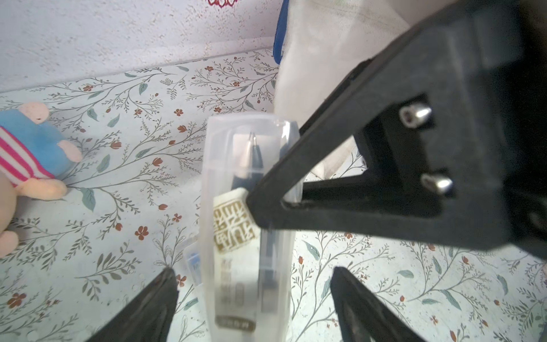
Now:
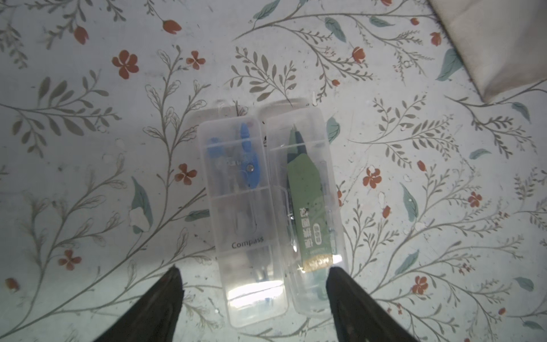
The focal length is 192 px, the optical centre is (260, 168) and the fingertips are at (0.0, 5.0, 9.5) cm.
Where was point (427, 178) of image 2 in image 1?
[315, 232]
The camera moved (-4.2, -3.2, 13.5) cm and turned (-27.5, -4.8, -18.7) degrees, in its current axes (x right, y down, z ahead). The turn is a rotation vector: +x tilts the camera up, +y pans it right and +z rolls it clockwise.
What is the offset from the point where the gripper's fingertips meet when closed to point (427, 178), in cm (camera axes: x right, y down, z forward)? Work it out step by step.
Same point in image 1: (315, 232)
Lens distortion: small
Without the rotation = (315, 232) rotated by (27.5, 4.8, 18.7) degrees = (321, 156)
Parallax in x = 321 - 427 = -106 px
Pixels from centre = 321 - 260 = 61 px
Depth = (focal length · move right - pixels from centre · move ahead) / parallax = (192 · (-4.2) - 61 · 13.5) / (-106) = (-806.4 - 823.5) / (-106) = -1629.9 / (-106) = 15.4 cm
Right of the camera = (x - centre x) · depth / focal length = (427 - 260) · 15.4 / 192 = 13.4 cm
Down from the camera = (y - centre y) · depth / focal length = (178 - 168) · 15.4 / 192 = 0.8 cm
Offset = (right, down, depth) - fingertips = (13.4, 0.8, 15.4) - (0.0, 5.0, 9.5) = (13.4, -4.2, 5.9) cm
Between the fingers? no
